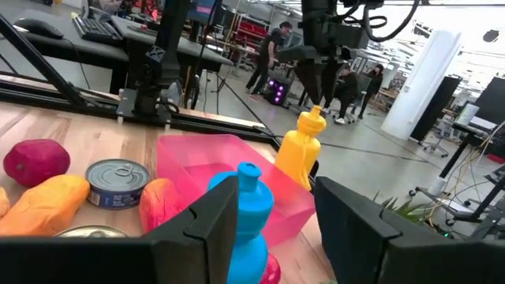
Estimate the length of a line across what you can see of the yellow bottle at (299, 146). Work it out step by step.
True span ≈ 12.6 cm
Edge pixels: (292, 178), (308, 112)
Apparent span = √((308 - 292)² + (178 - 112)²) = 68 px
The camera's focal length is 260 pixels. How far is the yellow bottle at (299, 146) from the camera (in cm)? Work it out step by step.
Distance from the camera = focal length · true span / apparent span = 260 · 12.6 / 68 = 48.2 cm
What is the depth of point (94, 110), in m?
0.585
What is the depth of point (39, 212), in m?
0.265
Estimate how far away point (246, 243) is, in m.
0.174
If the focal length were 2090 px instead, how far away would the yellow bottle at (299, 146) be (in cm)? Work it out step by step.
Distance from the camera = focal length · true span / apparent span = 2090 · 12.6 / 68 = 387.3 cm
